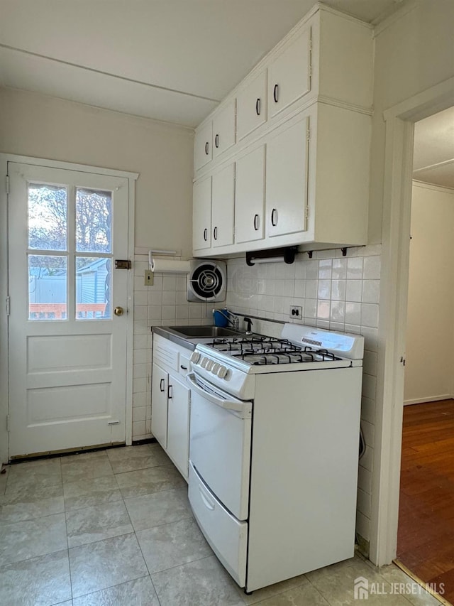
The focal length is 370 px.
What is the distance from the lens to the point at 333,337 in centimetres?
186

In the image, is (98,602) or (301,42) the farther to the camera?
(301,42)

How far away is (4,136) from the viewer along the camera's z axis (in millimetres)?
2533

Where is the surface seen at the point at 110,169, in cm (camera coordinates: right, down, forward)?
(-89, -101, 282)

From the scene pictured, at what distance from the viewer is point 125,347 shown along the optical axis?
2.92m

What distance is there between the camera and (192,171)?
3115mm

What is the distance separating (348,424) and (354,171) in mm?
1201

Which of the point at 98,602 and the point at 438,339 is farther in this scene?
the point at 438,339

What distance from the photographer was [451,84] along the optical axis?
1.46m

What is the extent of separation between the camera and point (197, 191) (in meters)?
3.03

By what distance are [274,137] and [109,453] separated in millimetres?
2469

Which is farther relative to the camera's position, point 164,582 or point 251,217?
point 251,217

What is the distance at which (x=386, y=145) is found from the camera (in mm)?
1748

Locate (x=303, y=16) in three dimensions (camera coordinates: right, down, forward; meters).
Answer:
(0.36, -1.34, 1.75)

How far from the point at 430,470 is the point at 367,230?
74.0 inches

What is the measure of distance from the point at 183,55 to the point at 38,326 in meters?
1.99

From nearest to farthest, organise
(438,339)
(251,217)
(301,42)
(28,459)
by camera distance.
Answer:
(301,42) → (251,217) → (28,459) → (438,339)

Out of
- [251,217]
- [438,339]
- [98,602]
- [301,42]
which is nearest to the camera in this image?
[98,602]

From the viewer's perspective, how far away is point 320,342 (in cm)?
194

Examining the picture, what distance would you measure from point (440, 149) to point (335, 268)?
1.95 meters

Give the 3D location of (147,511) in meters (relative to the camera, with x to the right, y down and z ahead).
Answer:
(-0.45, 1.18, 2.11)

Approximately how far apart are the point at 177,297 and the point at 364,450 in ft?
6.08

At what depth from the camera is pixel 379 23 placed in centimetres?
177
